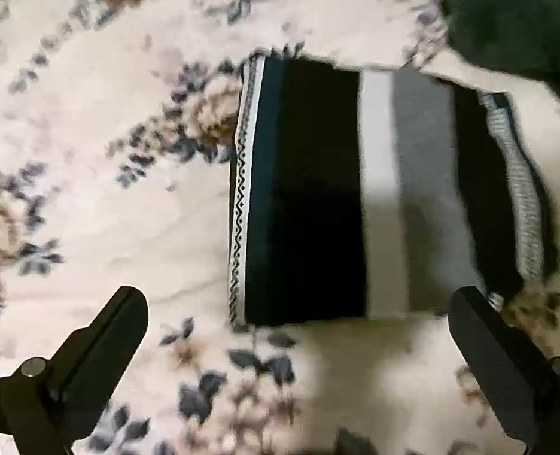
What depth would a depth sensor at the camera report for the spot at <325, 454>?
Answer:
27.6 centimetres
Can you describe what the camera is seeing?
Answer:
A striped piece of cloth in black, white, grey and dark blue lies flat on a pale fabric with a floral print. Two dark gripper fingers reach in from the lower corners, and part of a dark green item shows at the top right.
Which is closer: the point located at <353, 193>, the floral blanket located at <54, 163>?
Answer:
The point located at <353, 193>
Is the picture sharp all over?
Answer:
No, it looks soft and somewhat blurry, especially toward the edges.
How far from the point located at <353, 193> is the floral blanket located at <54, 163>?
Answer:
33.7 centimetres
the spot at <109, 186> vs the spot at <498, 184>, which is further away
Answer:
The spot at <109, 186>
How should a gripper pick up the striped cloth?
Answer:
Pinch a folded edge or a small bunch of the cloth gently and lift slowly, taking care not to grab the floral fabric beneath it.
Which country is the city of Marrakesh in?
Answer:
Marrakesh is in Morocco.
